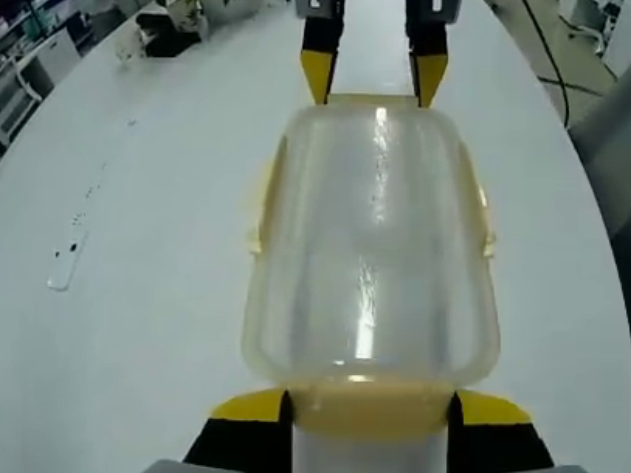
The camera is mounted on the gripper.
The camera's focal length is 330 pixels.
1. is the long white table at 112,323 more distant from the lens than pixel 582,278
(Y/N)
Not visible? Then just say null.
Y
